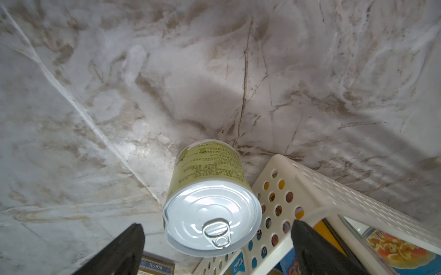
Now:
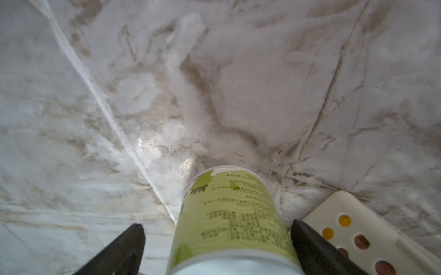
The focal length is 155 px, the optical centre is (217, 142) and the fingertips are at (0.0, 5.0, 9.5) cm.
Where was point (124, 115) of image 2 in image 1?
[102, 121]
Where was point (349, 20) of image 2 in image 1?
[244, 34]
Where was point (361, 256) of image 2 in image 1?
[280, 192]
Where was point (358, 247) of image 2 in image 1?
[279, 188]
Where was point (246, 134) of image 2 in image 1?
[194, 122]
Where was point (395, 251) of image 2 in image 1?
[294, 184]
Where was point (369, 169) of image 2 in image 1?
[293, 135]
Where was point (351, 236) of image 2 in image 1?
[277, 183]
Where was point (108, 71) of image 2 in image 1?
[85, 92]
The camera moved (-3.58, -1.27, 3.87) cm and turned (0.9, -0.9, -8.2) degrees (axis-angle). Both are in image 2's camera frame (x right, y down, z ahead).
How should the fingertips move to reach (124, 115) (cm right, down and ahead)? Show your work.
In image 1: (102, 121)
Lens distortion: small
Corrected for the turn = (102, 121) rotated by (-0.9, 0.9, 8.2) degrees = (110, 108)
Disparity in x = 110 - 124 = -14 px
Pixels from centre = 110 - 217 = -107 px
Depth = (focal length × move right - pixels from centre × move ahead) / disparity = (155 × (-3.58) - (-107) × 3.87) / (-14) = (-554.9 - (-414.09)) / (-14) = -140.81 / (-14) = 10.1 cm
Right of the camera = (x - centre x) × depth / focal length = (124 - 217) × 10.1 / 155 = -6.1 cm
Down from the camera = (y - centre y) × depth / focal length = (115 - 142) × 10.1 / 155 = -1.8 cm
From the fingertips = (right, down, depth) - fingertips = (-6.1, -1.8, 10.1) - (0.0, 5.0, 9.5) = (-6.1, -6.8, 0.6) cm
Between the fingers? no
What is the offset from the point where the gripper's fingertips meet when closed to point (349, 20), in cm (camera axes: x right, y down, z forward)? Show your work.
In image 1: (244, 34)
Lens distortion: small
Corrected for the turn = (244, 34) rotated by (-0.9, 0.9, 8.2) degrees = (261, 42)
Disparity in x = 261 - 349 = -88 px
Pixels from centre = 261 - 217 = 44 px
Depth = (focal length × move right - pixels from centre × move ahead) / disparity = (155 × (-3.58) - 44 × 3.87) / (-88) = (-554.9 - 170.28) / (-88) = -725.18 / (-88) = 8.2 cm
Right of the camera ≈ 7.0 cm
Down from the camera ≈ -6.1 cm
From the fingertips = (right, down, depth) - fingertips = (7.0, -6.1, 8.2) - (0.0, 5.0, 9.5) = (7.0, -11.1, -1.3) cm
Between the fingers? no
